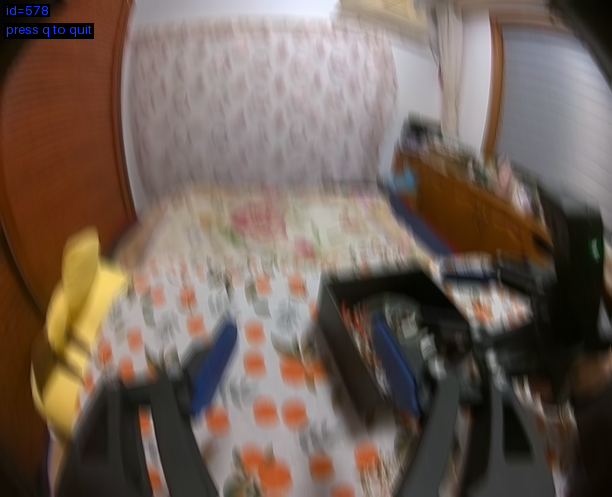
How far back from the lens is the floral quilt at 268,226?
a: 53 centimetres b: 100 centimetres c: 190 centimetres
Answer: b: 100 centimetres
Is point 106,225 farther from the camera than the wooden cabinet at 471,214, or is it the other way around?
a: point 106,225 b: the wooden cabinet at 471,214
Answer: b: the wooden cabinet at 471,214
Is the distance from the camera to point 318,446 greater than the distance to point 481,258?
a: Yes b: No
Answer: b: No
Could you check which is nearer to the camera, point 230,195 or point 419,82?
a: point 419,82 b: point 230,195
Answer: b: point 230,195
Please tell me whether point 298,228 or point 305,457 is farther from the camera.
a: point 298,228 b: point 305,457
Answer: a: point 298,228
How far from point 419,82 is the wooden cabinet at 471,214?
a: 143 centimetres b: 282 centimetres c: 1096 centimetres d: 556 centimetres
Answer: a: 143 centimetres
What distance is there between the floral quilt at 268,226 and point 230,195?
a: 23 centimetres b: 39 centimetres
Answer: b: 39 centimetres
